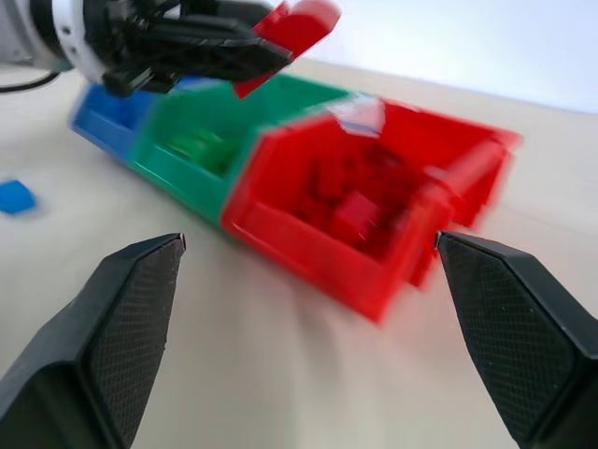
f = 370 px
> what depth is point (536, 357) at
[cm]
6.3 cm
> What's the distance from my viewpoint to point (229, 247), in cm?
26.5 cm
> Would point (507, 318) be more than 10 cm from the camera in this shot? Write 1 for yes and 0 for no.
0
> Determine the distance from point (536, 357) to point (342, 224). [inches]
6.3 in
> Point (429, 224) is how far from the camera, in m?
0.179 m
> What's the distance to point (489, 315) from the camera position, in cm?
7.7 cm
